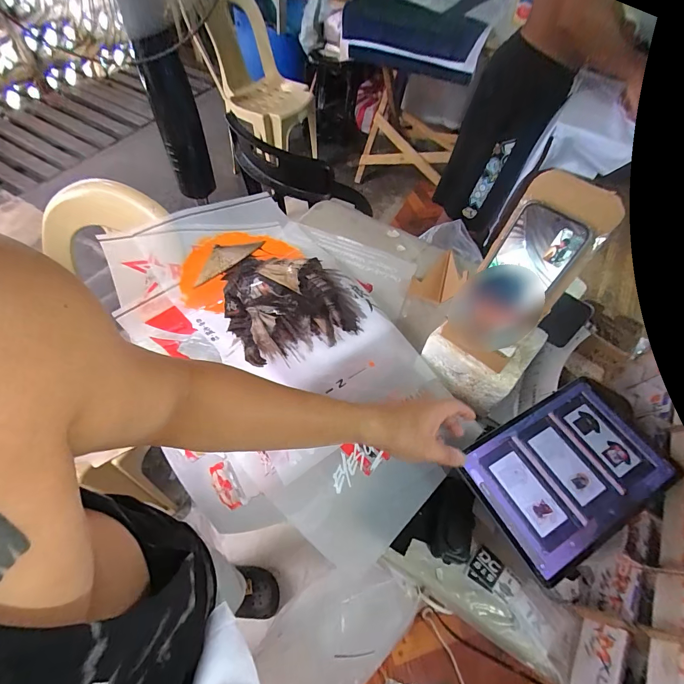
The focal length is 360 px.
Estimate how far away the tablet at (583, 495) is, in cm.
46.3
